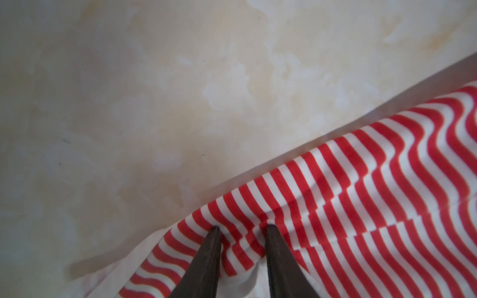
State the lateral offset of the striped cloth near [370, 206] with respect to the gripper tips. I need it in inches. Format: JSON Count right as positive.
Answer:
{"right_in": 2.7}
